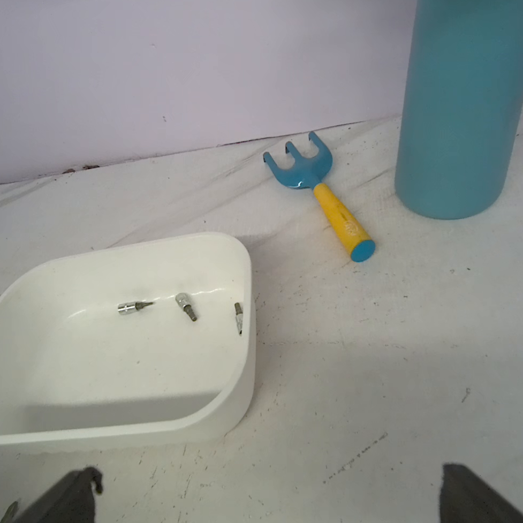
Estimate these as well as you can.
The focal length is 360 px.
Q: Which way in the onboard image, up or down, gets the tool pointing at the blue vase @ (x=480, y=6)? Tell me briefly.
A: Up, toward the blue vase.
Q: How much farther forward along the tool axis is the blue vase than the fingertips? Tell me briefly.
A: Looks like 8.6 inches.
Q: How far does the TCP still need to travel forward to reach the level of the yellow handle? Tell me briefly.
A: About 9.9 inches.
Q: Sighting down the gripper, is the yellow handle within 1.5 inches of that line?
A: no
